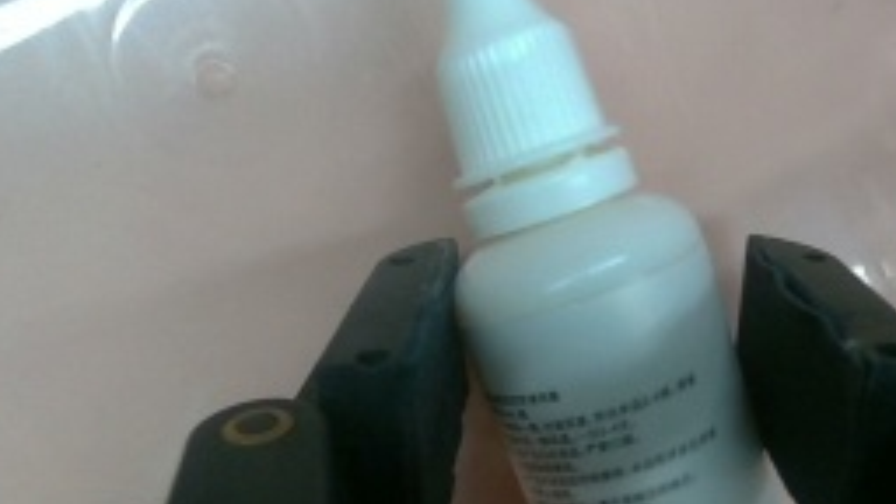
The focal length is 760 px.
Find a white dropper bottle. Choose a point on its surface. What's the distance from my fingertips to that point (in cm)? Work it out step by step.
Where the fingertips would meet: at (598, 318), depth ≈ 10.8 cm
White dropper bottle: at (607, 404), depth ≈ 8.6 cm
Forward = object depth − fingertip depth = 8.6 − 10.8 = -2.2 cm
Right of the fingertips ≈ 0.0 cm
Down from the fingertips ≈ 1.1 cm
Distance = √(forward² + right² + down²) = √((-2.2)² + 0.0² + 1.1²) = 2.5 cm
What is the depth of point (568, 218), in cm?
8.5
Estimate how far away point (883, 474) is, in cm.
7.7
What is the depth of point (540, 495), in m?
0.09
